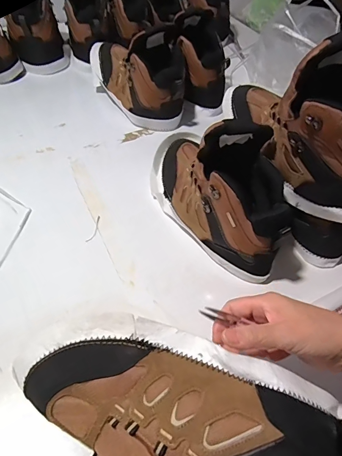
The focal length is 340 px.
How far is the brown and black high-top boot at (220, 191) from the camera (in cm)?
48.3
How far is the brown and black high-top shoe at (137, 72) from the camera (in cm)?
71.2
